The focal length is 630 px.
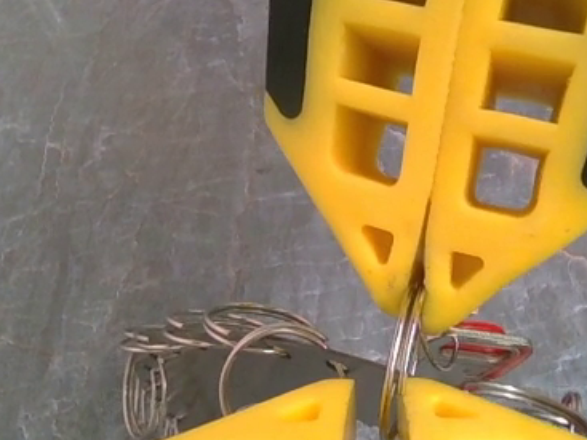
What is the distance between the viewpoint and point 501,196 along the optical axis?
33.1 cm

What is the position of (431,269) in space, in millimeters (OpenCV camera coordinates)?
(20, 7, 90)

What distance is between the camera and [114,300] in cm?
32.0

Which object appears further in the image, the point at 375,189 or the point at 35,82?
the point at 35,82

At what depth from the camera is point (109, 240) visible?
34.2 centimetres

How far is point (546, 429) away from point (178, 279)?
26.5 cm

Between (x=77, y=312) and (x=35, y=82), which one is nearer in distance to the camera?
(x=77, y=312)

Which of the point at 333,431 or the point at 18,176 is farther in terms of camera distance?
the point at 18,176

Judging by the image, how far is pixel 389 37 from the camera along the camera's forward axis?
81mm

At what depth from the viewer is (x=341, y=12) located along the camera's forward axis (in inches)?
3.13

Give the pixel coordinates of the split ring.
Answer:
(407,341)

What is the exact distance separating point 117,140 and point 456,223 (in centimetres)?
33.1

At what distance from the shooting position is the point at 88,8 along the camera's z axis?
473 mm

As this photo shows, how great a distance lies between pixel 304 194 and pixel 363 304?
75 mm

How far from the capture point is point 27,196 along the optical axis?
0.37m

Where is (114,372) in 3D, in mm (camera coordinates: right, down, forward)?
(-79, 67, 297)

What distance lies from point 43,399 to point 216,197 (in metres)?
0.13

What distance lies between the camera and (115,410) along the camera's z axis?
287 mm
